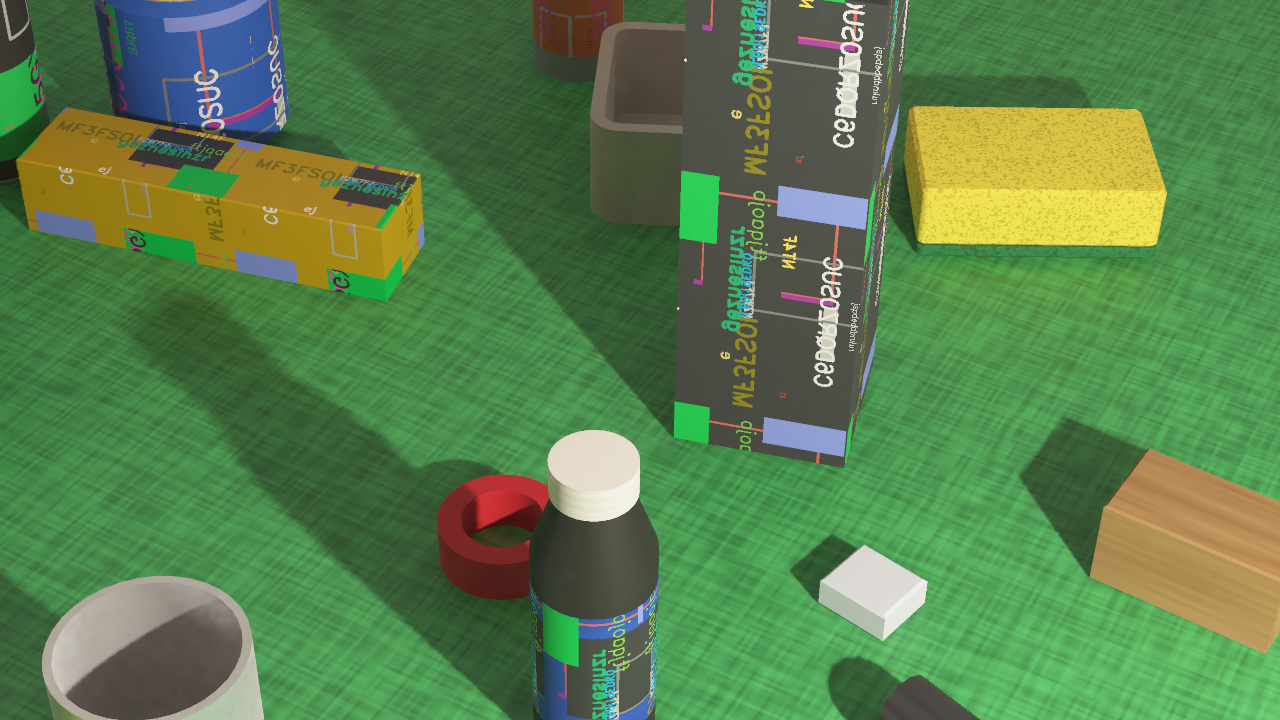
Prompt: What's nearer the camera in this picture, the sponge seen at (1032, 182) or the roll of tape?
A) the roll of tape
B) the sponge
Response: A)

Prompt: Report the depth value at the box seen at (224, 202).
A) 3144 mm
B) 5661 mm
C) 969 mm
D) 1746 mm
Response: C)

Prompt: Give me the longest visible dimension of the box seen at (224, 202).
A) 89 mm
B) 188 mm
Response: B)

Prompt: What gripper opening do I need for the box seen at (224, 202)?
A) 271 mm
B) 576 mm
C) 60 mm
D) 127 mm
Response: C)

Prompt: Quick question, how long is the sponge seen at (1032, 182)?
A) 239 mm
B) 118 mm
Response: B)

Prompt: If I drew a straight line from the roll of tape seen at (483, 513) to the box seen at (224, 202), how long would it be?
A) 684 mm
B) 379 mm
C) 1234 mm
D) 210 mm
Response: D)

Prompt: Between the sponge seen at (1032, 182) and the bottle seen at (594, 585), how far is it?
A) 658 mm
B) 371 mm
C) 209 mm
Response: B)

